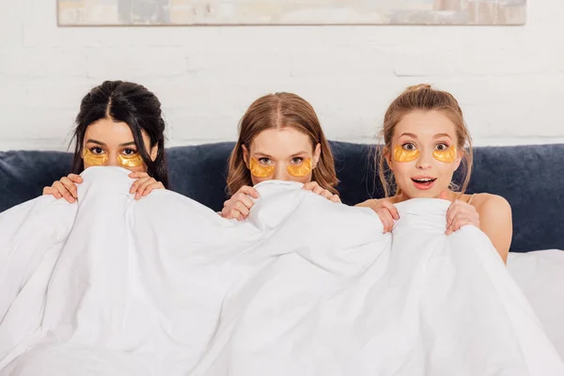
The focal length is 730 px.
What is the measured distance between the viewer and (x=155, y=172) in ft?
6.59

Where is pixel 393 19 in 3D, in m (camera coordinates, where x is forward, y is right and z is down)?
(2.54, 0.39, -0.59)

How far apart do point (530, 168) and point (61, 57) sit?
1.62 metres

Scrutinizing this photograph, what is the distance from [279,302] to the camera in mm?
1495

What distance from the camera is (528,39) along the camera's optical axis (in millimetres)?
2602

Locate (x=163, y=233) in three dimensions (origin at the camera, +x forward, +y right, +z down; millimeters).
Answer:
(1643, -268, 103)

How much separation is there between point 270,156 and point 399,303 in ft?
2.10

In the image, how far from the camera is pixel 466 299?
141 centimetres

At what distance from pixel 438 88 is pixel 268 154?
0.91 meters

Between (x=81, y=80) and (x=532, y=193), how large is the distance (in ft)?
5.12

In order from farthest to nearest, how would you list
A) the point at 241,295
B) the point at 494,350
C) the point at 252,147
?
the point at 252,147 → the point at 241,295 → the point at 494,350

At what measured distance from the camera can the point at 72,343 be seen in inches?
57.0

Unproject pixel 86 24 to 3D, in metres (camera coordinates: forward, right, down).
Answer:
(2.51, -0.67, -0.56)

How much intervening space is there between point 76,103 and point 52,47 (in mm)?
210

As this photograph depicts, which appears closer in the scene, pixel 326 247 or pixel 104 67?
pixel 326 247

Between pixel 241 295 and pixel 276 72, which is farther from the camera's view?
pixel 276 72

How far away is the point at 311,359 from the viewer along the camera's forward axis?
1387 mm

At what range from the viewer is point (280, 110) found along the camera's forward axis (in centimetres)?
203

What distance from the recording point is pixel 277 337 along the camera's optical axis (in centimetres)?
143

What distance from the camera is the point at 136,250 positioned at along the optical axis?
1.65m

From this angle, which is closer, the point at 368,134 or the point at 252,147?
the point at 252,147

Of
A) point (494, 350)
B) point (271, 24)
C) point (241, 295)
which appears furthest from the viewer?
point (271, 24)

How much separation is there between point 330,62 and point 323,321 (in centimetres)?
132
